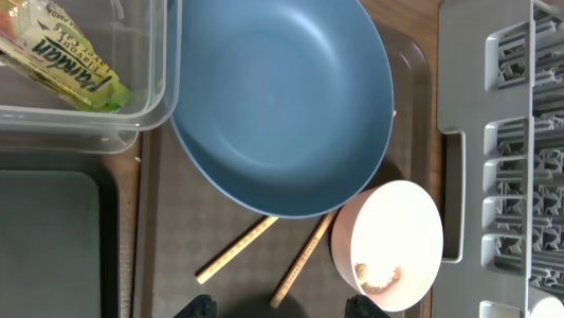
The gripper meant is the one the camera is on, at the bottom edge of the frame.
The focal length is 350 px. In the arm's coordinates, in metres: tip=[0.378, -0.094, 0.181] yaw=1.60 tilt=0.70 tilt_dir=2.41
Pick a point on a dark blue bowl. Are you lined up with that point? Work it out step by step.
Dark blue bowl: at (283, 118)
Going straight down, the gripper lands at: (154, 241)
Gap right in the picture ~ 0.106 m
Gap up in the picture ~ 0.105 m
Picture right, in the arm's axes = (cos(yaw), sin(yaw)) = (cos(1.60), sin(1.60)) = (-0.029, 1.000)
Picture up, in the arm's axes = (-sin(yaw), cos(yaw)) = (-1.000, -0.029)
Move = gap right * picture right + gap up * picture up = 0.106 * (-0.029, 1.000) + 0.105 * (-1.000, -0.029) = (-0.108, 0.103) m
Goal = tip + move = (0.378, -0.094) + (-0.108, 0.103) = (0.270, 0.009) m
Distance to move = sqrt((-0.108)**2 + 0.103**2) = 0.149 m
Lined up (within 0.02 m)? 0.149 >= 0.02, so no
